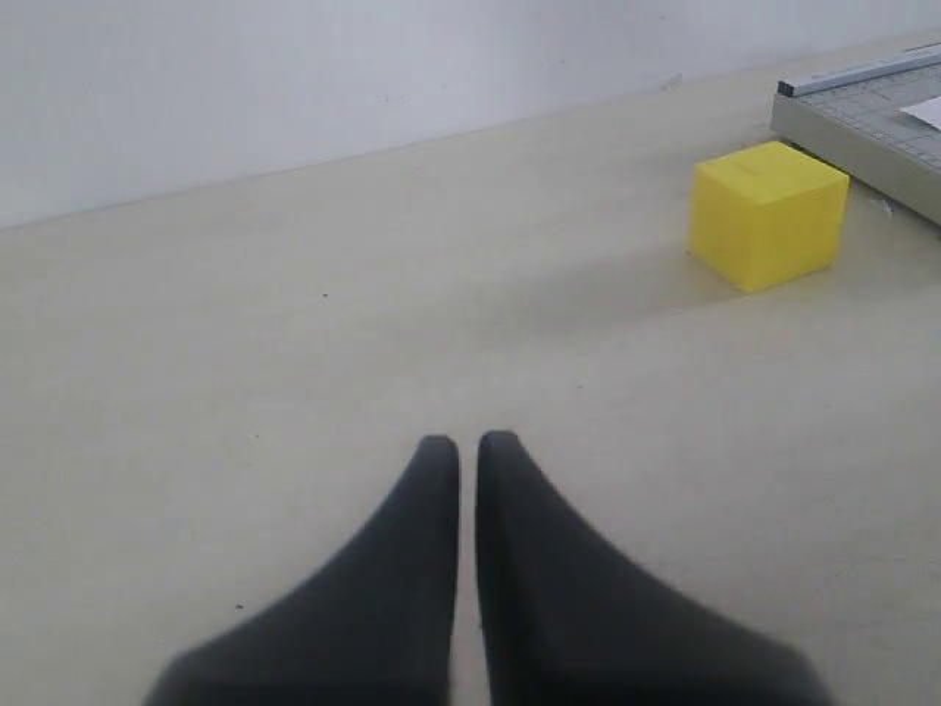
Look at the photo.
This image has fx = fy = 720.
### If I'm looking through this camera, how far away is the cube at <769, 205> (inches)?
approximately 15.6 inches

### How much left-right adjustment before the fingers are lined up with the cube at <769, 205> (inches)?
right 6.4 inches

